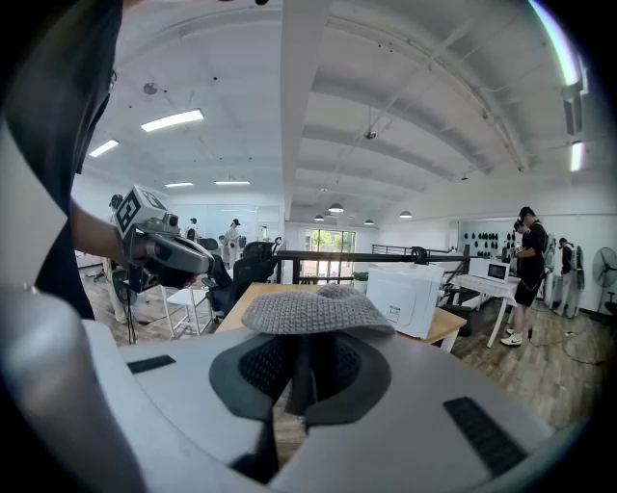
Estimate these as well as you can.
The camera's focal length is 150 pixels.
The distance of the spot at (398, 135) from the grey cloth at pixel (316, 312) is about 14.4 feet.
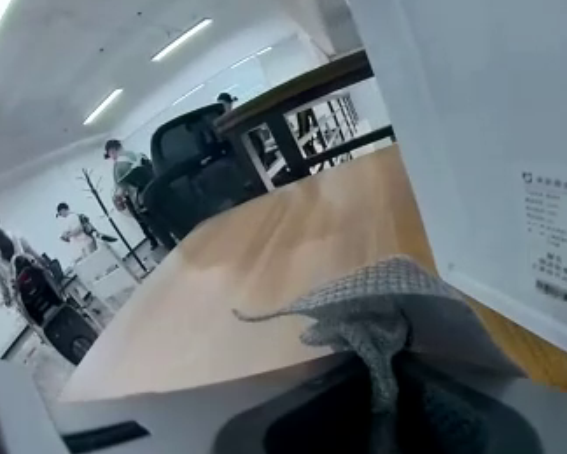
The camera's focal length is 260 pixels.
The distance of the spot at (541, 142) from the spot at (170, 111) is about 22.2 feet.
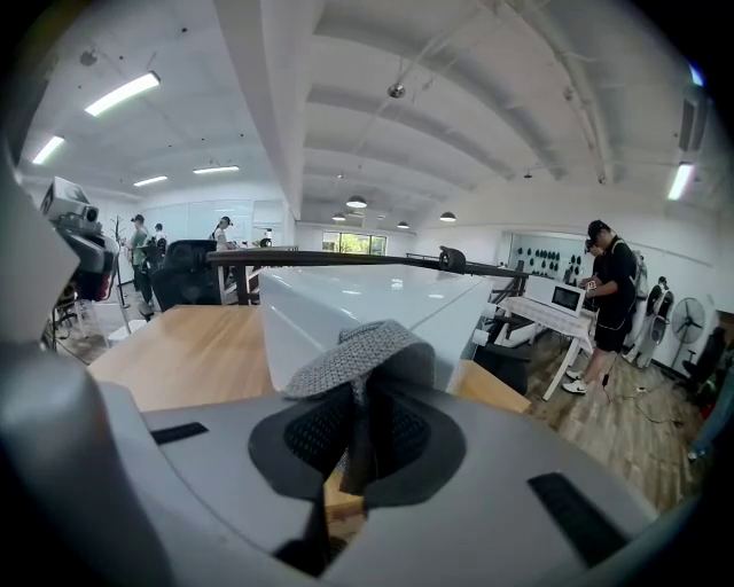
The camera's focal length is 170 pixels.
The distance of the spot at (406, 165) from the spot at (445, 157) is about 3.5 feet.
